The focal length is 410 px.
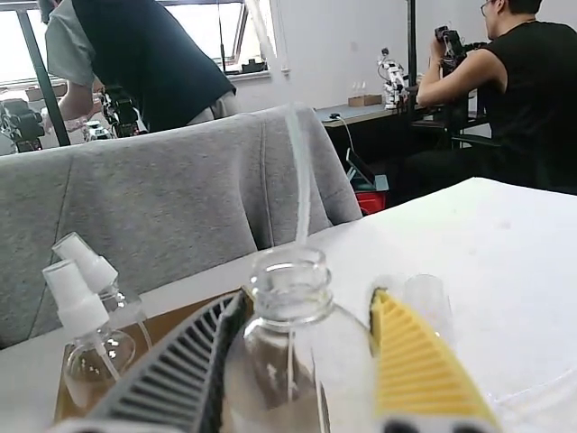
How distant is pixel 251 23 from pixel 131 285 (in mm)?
2826

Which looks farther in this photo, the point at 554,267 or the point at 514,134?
the point at 514,134

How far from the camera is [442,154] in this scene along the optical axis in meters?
2.073

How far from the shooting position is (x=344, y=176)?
2.008 ft

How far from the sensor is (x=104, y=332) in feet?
0.801

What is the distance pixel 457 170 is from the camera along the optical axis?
2.000 metres

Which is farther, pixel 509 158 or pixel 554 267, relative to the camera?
pixel 509 158

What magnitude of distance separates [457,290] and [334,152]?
0.260 metres

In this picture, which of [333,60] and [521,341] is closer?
[521,341]

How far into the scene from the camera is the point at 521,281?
1.362ft

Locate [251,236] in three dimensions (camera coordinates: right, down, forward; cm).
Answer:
(-4.9, 2.7, 56.0)

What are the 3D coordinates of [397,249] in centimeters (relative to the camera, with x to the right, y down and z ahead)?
(14.3, 4.2, 53.3)

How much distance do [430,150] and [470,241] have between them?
82.17 inches

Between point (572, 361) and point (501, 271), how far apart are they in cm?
14.7

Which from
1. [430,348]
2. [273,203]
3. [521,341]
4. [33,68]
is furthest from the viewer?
[33,68]

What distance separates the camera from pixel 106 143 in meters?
0.450

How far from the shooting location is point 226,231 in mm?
531

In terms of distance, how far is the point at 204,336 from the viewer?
10.0 cm

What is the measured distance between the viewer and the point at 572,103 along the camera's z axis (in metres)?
1.572

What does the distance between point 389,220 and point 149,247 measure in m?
0.360

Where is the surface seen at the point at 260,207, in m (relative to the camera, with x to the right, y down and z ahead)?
(-0.038, -0.014, 0.564)

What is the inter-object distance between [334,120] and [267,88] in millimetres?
731

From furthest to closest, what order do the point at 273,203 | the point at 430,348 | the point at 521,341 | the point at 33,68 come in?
the point at 33,68 > the point at 273,203 > the point at 521,341 > the point at 430,348
